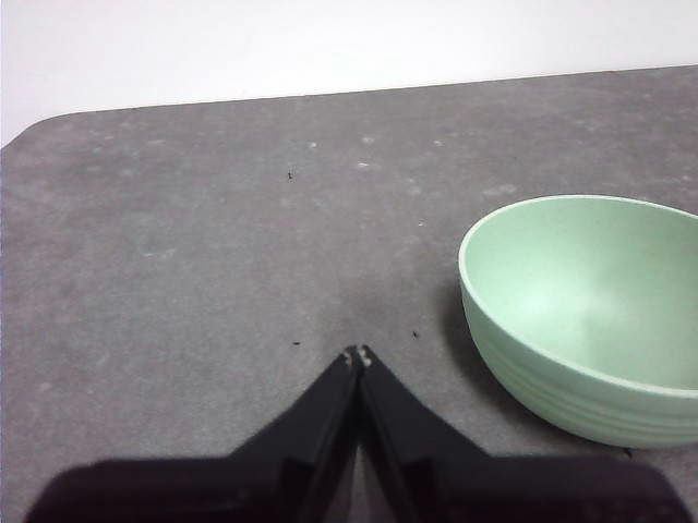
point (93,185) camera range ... 20.1in
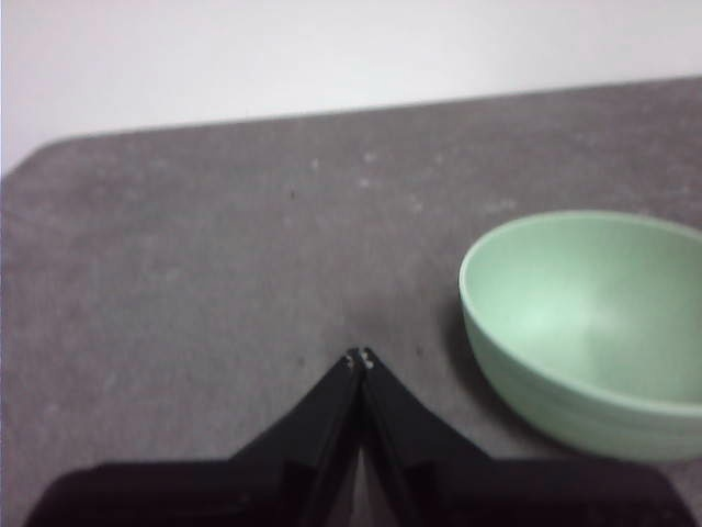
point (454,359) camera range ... 12.1in
